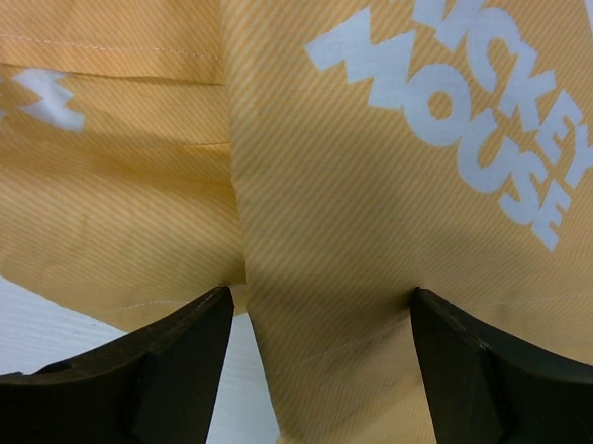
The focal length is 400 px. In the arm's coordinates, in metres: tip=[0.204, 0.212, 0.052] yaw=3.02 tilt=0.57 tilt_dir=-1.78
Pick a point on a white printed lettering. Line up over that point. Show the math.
White printed lettering: at (442, 130)
Where the gripper would land: (319, 296)
Offset right in the picture ≈ 0.040 m
Offset up in the picture ≈ 0.059 m
Picture right, in the arm's axes = (cos(yaw), sin(yaw)) = (cos(3.02), sin(3.02)) = (-0.993, 0.121)
Picture up, in the arm's axes = (-sin(yaw), cos(yaw)) = (-0.121, -0.993)
Move = offset right · picture right + offset up · picture up = 0.040 · (-0.993, 0.121) + 0.059 · (-0.121, -0.993) = (-0.047, -0.054) m
New position = tip + move = (0.204, 0.212) + (-0.047, -0.054) = (0.157, 0.158) m
Distance to move = √((-0.047)² + (-0.054)²) = 0.072 m
Lined up already (within 0.02 m)? 0.072 ≥ 0.02, so no
